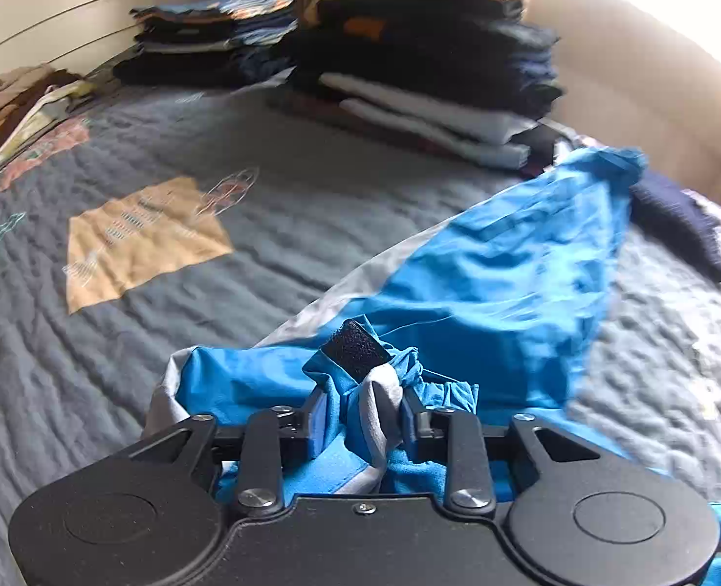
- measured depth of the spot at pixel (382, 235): 327 mm
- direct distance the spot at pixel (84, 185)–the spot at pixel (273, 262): 315 mm
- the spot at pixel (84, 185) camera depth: 358 mm
